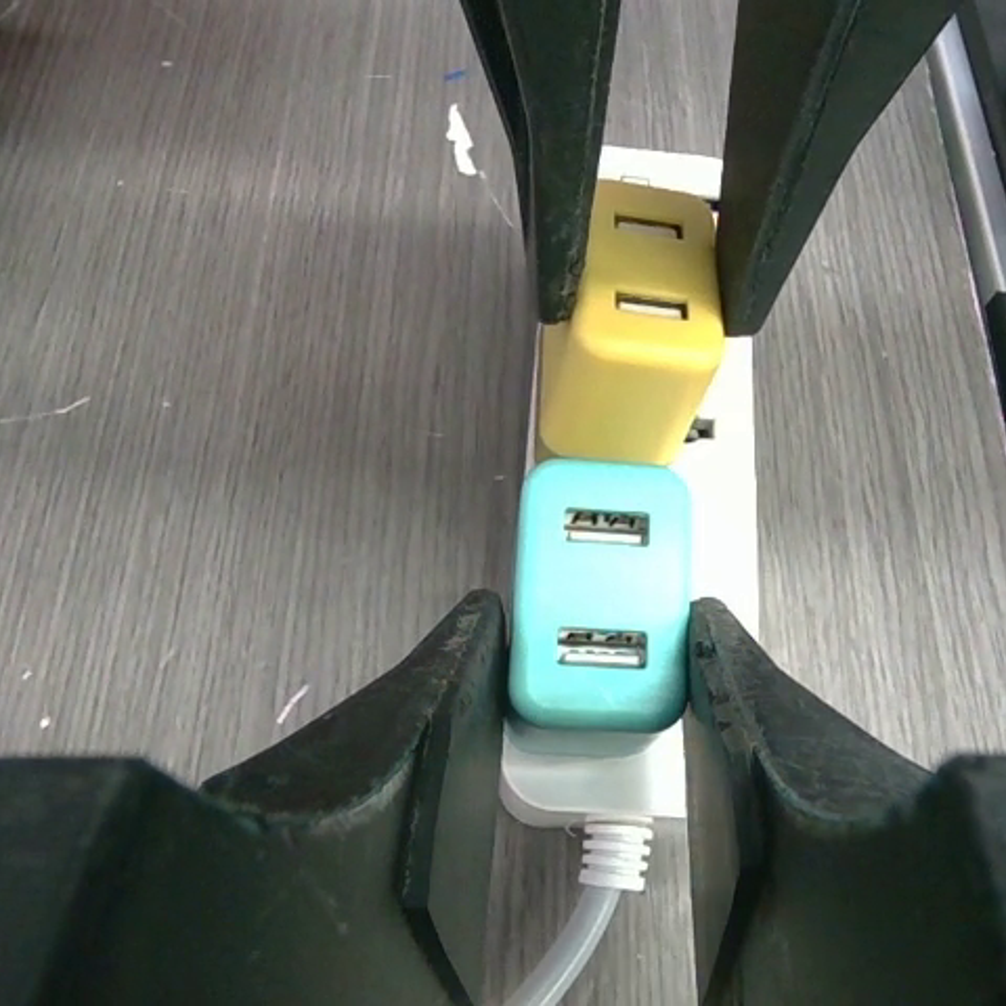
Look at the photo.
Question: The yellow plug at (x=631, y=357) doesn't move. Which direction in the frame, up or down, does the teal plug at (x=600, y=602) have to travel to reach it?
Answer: up

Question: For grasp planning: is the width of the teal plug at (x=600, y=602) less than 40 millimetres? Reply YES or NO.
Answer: YES

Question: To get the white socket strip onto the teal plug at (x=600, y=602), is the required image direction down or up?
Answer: up

